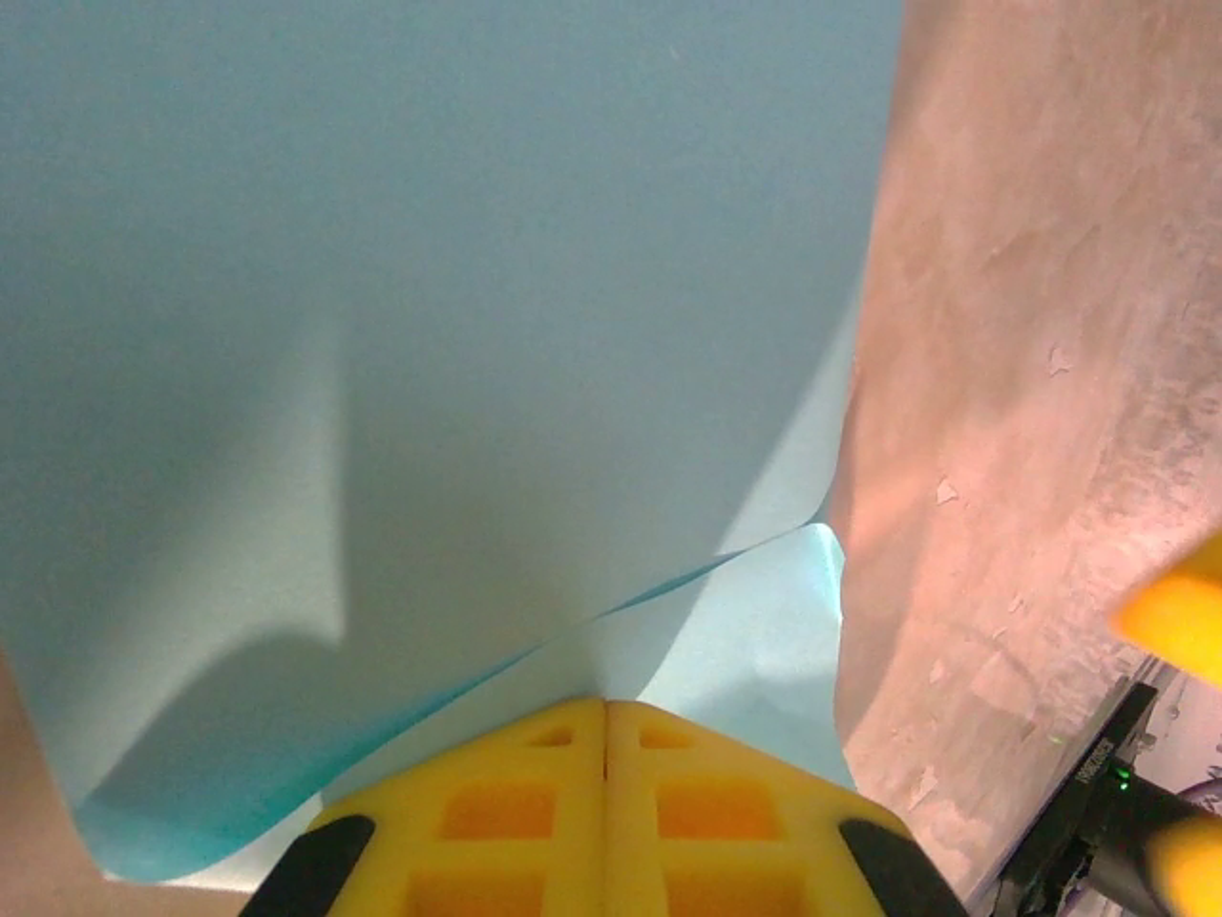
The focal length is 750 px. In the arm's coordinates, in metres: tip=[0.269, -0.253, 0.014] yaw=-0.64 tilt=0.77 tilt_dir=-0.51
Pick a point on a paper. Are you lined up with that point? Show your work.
Paper: at (426, 319)
Spot straight below the gripper: (595, 732)
Error right in the picture ≈ -0.020 m
Error up in the picture ≈ 0.055 m
Picture right, in the arm's axes = (cos(yaw), sin(yaw)) = (cos(-0.64), sin(-0.64)) = (0.802, -0.597)
Picture up, in the arm's axes = (-sin(yaw), cos(yaw)) = (0.597, 0.802)
Move = error right × picture right + error up × picture up = -0.020 × (0.802, -0.597) + 0.055 × (0.597, 0.802) = (0.017, 0.056) m
Target = tip + move = (0.269, -0.253) + (0.017, 0.056) = (0.286, -0.197) m
Length of the move = √(0.017² + 0.056²) = 0.059 m
Lined up (within 0.02 m)? 0.059 ≥ 0.02, so no
